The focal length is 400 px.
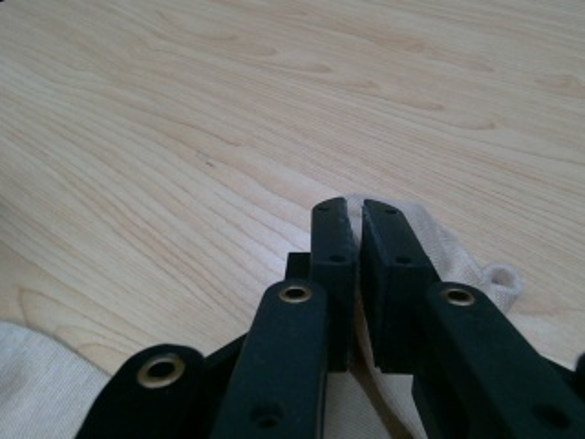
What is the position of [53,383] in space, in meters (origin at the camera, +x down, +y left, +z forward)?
(0.062, 0.090, 0.156)

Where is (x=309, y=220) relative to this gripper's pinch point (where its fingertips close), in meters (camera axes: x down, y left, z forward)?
(-0.006, 0.008, 0.086)

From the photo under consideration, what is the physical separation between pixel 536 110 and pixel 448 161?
0.245ft

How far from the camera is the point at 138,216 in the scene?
210mm

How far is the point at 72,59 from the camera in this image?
0.319 m

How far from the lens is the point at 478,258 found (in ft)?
0.569

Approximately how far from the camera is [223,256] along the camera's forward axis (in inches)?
7.44

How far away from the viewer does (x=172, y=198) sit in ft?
0.708

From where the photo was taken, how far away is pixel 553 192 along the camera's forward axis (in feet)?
0.628

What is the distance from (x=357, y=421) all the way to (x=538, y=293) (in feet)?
0.313

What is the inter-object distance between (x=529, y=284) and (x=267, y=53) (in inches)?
9.31

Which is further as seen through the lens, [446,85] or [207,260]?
[446,85]

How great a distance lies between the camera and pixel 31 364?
0.526ft

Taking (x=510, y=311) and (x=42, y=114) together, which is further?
(x=42, y=114)

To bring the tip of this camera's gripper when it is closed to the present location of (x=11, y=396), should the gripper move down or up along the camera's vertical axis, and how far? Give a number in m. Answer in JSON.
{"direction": "down", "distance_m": 0.059}

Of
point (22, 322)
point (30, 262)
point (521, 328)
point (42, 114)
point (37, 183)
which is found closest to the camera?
point (521, 328)

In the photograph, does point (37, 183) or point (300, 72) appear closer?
point (37, 183)

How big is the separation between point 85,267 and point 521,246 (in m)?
0.204

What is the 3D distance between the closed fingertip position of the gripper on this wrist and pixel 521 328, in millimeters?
92

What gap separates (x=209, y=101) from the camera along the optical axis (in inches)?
10.55

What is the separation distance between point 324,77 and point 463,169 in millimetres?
119

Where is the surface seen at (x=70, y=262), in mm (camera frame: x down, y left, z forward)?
(21, 105, 197)

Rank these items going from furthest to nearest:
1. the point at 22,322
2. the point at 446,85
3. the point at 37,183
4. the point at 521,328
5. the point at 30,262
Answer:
the point at 446,85
the point at 37,183
the point at 30,262
the point at 22,322
the point at 521,328

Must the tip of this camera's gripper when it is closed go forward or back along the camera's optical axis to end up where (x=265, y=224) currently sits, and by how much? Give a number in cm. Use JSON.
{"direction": "forward", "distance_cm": 8.7}

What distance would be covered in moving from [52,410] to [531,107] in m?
0.285

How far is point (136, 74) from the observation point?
29.7 centimetres

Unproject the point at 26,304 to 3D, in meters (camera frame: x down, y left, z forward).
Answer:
(0.038, 0.118, 0.185)
